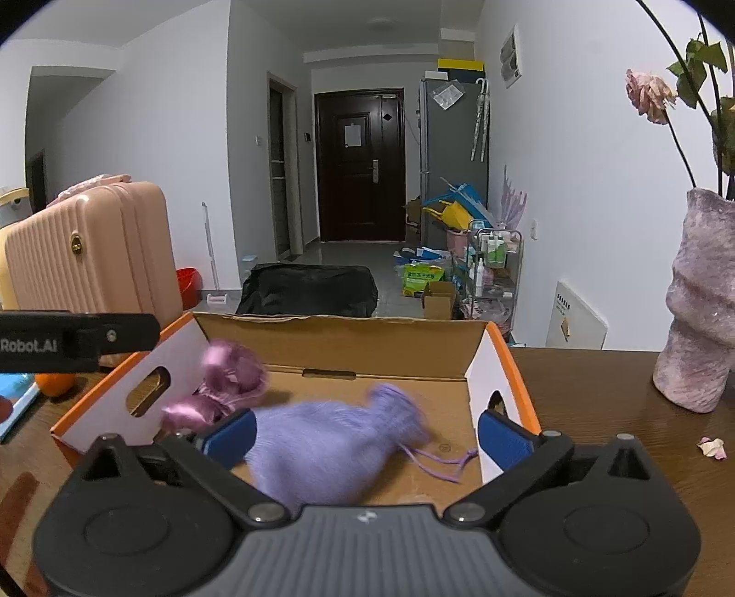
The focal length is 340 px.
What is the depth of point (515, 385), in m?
0.226
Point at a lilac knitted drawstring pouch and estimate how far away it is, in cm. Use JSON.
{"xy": [315, 453], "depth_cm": 21.7}
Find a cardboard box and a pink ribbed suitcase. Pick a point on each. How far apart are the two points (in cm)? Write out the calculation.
Cardboard box: pixel (440, 295), depth: about 202.2 cm
Pink ribbed suitcase: pixel (95, 251), depth: about 28.6 cm
Gap in the image plane: about 74.8 cm
Depth gap = 202.2 - 28.6 = 173.6 cm
Total distance = sqrt(gap in the image plane^2 + depth gap^2) = sqrt(74.8^2 + 173.6^2) = 189.0 cm
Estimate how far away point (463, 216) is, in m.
2.280
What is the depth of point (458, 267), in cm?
229.1
